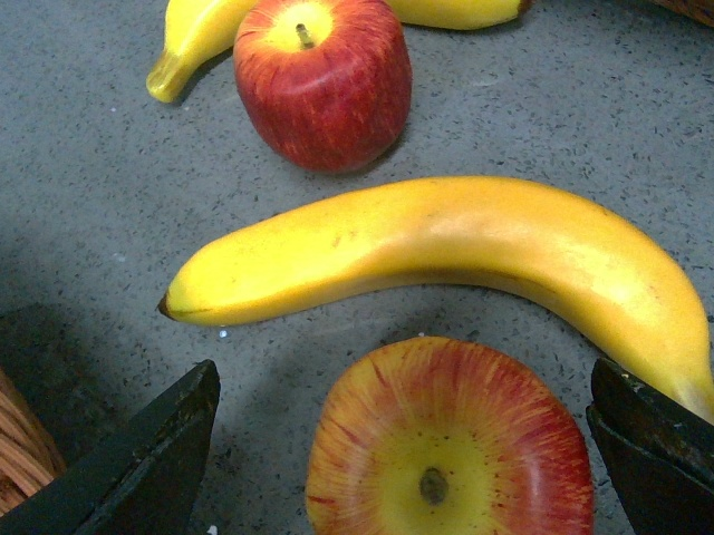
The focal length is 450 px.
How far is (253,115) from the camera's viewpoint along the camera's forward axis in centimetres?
16.7

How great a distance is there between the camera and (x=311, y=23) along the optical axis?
15.7 centimetres

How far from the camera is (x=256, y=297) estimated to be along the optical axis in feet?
0.53

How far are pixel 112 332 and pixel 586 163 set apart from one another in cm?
21.5

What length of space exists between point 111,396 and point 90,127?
6.09 inches

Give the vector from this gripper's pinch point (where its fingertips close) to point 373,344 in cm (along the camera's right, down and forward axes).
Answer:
(-0.2, 0.6, 7.3)

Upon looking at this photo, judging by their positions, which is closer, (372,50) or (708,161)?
(372,50)

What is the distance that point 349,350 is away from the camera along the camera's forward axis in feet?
0.57

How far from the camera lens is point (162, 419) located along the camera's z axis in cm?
7.8

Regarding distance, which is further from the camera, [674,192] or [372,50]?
[674,192]

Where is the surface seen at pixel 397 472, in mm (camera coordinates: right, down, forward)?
(8, 41, 91)

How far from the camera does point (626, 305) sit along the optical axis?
0.434 feet

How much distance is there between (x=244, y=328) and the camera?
0.604 feet

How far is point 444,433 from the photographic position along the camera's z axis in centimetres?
9.2

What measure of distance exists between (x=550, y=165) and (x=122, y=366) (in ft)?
0.65

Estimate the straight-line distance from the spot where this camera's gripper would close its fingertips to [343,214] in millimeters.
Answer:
71

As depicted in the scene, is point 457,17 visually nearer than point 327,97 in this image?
No

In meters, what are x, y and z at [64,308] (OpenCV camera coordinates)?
(-0.133, 0.016, 0.201)

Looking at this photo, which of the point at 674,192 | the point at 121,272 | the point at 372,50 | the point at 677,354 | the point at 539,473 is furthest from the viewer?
the point at 121,272

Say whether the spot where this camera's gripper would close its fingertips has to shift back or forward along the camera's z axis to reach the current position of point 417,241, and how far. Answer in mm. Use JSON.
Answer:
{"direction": "forward", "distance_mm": 48}

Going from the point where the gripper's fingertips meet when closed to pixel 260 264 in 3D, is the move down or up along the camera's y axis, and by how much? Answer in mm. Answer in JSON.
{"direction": "up", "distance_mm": 25}

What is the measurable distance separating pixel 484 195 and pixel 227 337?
0.12 meters

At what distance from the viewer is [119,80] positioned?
10.16 inches

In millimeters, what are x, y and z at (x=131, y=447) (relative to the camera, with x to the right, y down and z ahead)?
(-37, 28, 72)

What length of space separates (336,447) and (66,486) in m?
0.05

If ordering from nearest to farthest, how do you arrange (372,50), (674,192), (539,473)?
(539,473) < (372,50) < (674,192)

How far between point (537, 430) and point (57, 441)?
0.18 metres
